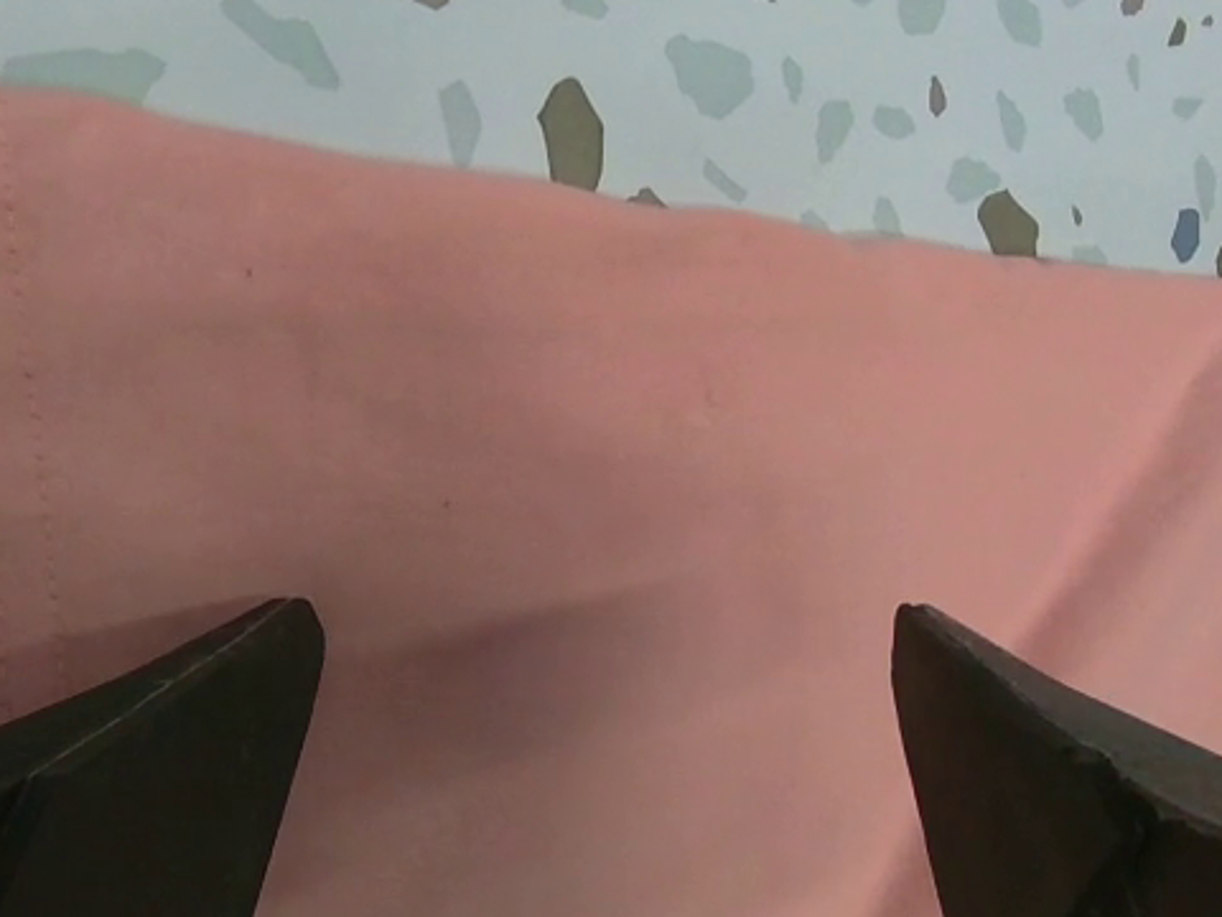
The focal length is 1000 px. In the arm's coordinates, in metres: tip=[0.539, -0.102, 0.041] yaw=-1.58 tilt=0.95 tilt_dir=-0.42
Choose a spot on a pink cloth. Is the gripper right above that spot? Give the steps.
Pink cloth: pixel (607, 477)
Where the gripper would land: (532, 603)
Offset right in the image ≈ 0.014 m
Offset up in the image ≈ 0.021 m
Image right, in the arm's axes = (cos(yaw), sin(yaw)) = (cos(-1.58), sin(-1.58)) = (-0.009, -1.000)
Image up, in the arm's axes = (-sin(yaw), cos(yaw)) = (1.000, -0.009)
Move = offset right × image right + offset up × image up = 0.014 × (-0.009, -1.000) + 0.021 × (1.000, -0.009) = (0.021, -0.014) m
Target = tip + move = (0.539, -0.102) + (0.021, -0.014) = (0.560, -0.116) m
Length of the move = √(0.021² + (-0.014)²) = 0.025 m
Lined up (within 0.02 m)? 0.025 ≥ 0.02, so no
